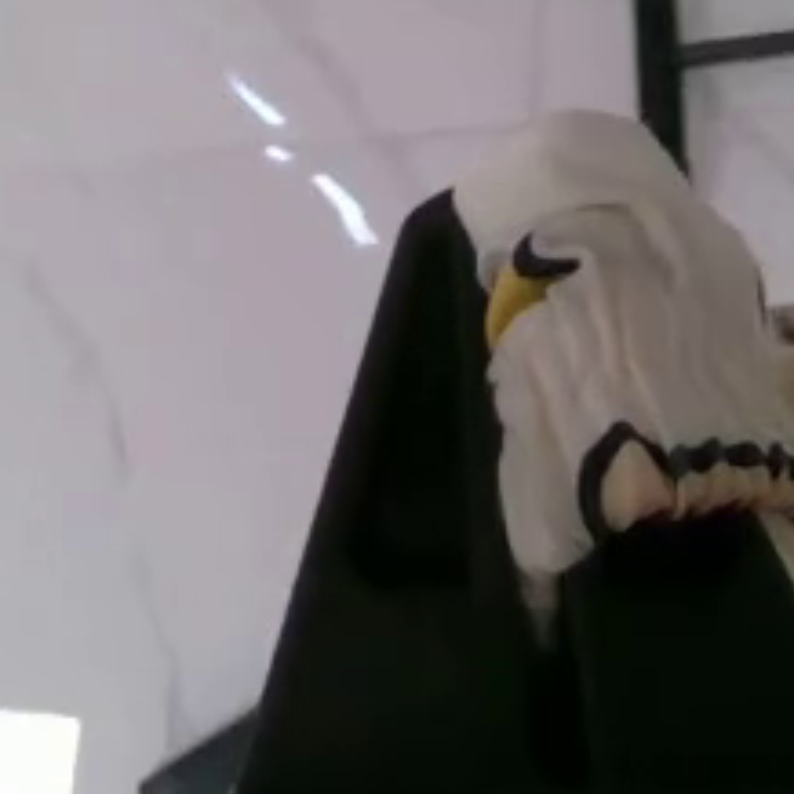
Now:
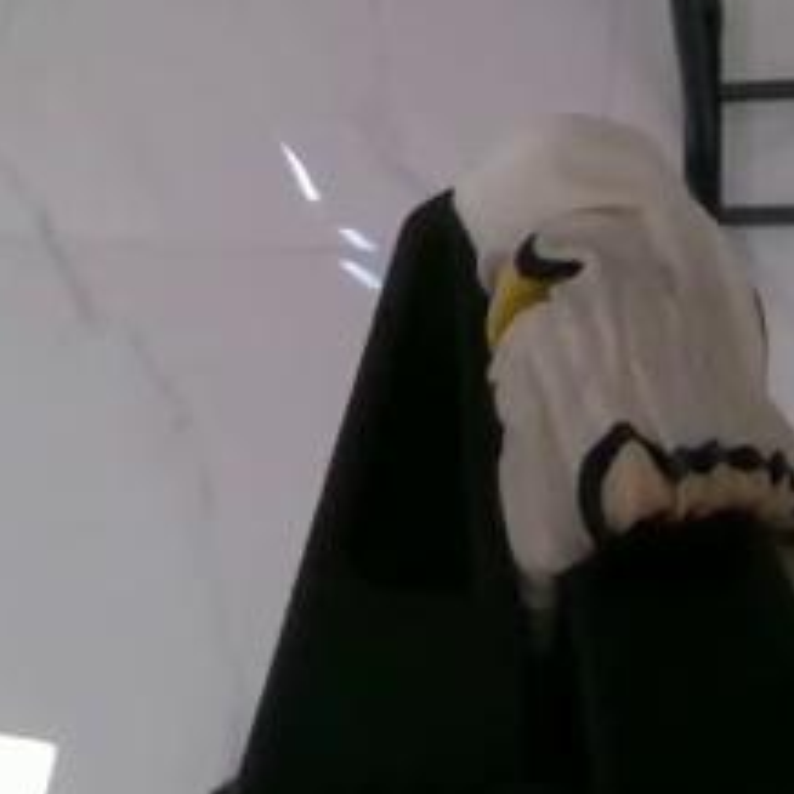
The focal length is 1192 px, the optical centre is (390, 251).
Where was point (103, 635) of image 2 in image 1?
[15, 608]
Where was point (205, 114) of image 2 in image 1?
[91, 13]
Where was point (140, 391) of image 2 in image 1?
[38, 329]
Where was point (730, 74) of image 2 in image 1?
out of view
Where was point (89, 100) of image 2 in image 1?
out of view
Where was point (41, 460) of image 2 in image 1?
out of view
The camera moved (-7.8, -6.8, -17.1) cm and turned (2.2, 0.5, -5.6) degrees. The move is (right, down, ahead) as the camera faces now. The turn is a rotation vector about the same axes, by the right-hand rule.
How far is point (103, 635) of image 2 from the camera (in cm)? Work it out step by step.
In image 1: (15, 608)
Lens distortion: small
Corrected for the turn = (15, 608) rotated by (-2.2, -0.5, 5.6) degrees = (-37, 620)
Shift in x = -37 - 103 = -140 px
Pixels from centre = -37 - 390 = -427 px
Depth = (focal length × move right - pixels from centre × move ahead) / shift = (1192 × (-7.8) - (-427) × (-17.1)) / (-140) = (-9297.6 - 7301.7) / (-140) = -16599.3 / (-140) = 118.6 cm
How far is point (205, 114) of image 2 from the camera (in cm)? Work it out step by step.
In image 1: (91, 13)
Lens distortion: small
Corrected for the turn = (91, 13) rotated by (-2.2, -0.5, 5.6) degrees = (104, 31)
Shift in x = 104 - 205 = -101 px
Pixels from centre = 104 - 390 = -286 px
Depth = (focal length × move right - pixels from centre × move ahead) / shift = (1192 × (-7.8) - (-286) × (-17.1)) / (-101) = (-9297.6 - 4890.6) / (-101) = -14188.2 / (-101) = 140.5 cm
